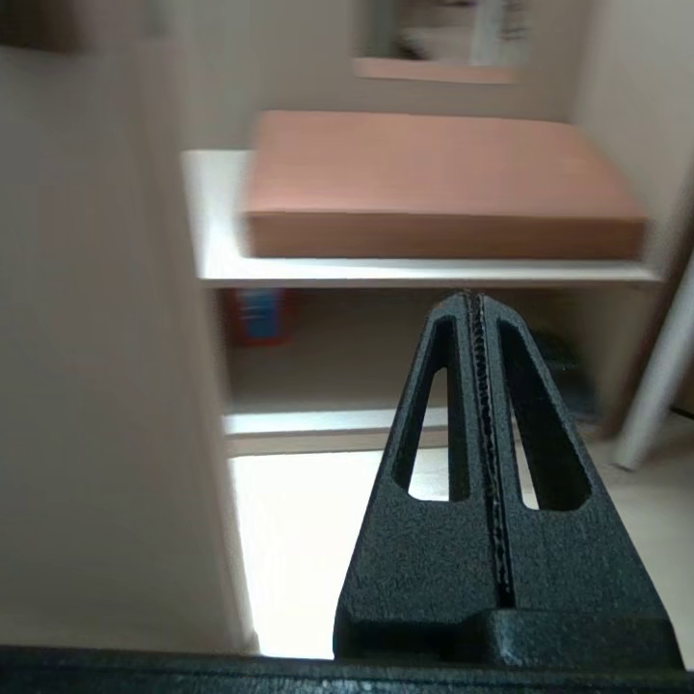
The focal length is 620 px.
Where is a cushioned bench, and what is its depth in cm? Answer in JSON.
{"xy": [437, 182], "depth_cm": 106.6}
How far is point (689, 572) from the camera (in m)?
1.115
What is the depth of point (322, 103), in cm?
127.2
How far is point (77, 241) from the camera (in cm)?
50.9
